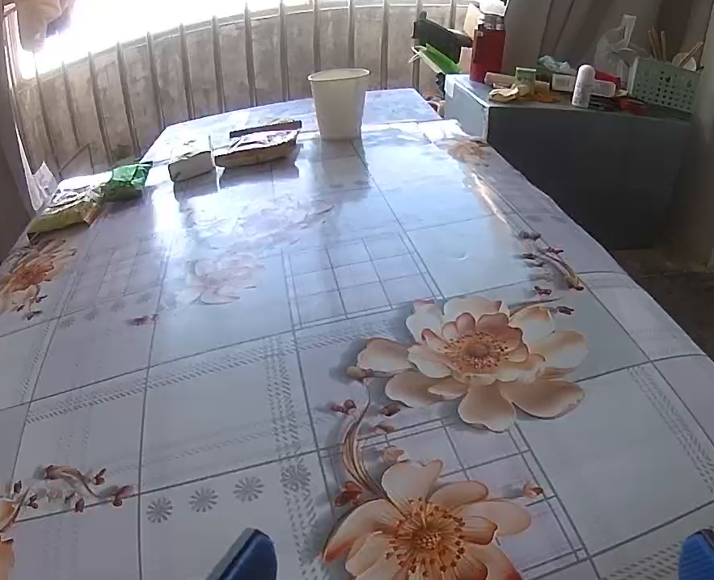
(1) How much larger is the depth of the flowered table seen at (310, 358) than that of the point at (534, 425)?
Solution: 60mm
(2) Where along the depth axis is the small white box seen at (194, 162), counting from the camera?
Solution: 560mm
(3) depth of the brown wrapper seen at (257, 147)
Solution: 563mm
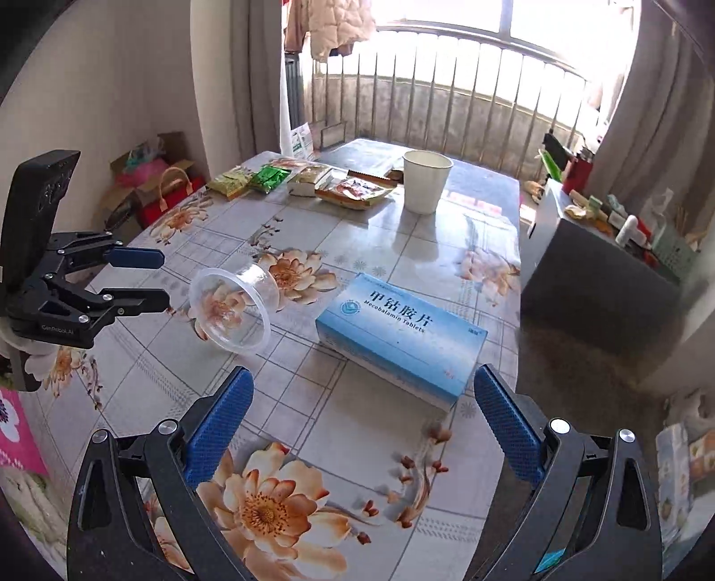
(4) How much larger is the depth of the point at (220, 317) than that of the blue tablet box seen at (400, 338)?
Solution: 43mm
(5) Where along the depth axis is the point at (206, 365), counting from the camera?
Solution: 208mm
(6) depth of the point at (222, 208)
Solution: 386mm
